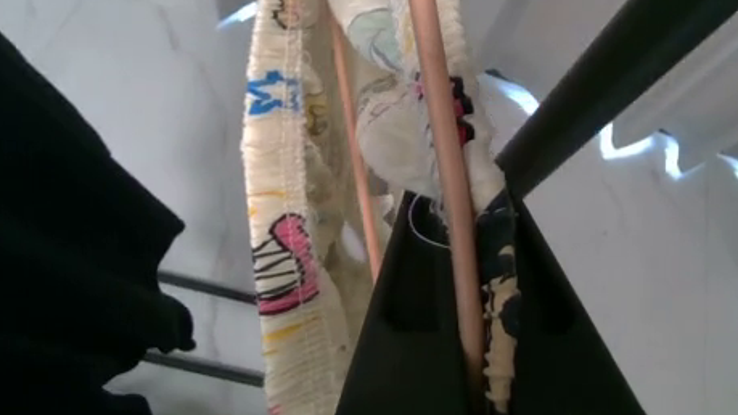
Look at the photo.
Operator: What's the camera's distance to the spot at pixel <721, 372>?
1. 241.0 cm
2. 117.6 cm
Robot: 2
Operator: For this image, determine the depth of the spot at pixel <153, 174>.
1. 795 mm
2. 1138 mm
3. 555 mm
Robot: 2
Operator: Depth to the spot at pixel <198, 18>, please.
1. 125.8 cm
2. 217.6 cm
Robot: 1
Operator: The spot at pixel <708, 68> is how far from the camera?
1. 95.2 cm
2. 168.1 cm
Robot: 1
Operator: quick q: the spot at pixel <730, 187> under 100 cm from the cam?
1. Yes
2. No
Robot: 2
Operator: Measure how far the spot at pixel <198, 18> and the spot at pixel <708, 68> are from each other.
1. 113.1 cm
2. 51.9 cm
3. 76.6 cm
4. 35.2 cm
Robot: 1
